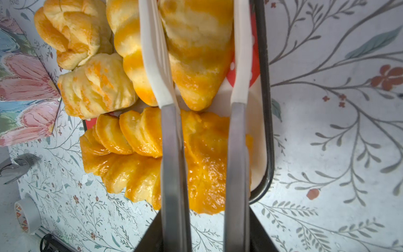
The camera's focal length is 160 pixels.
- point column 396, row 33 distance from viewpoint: 9 centimeters
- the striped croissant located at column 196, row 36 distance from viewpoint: 11 centimeters
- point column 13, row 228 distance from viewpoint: 59 centimeters
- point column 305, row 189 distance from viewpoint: 14 centimeters
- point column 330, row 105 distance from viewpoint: 12 centimeters
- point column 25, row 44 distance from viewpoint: 31 centimeters
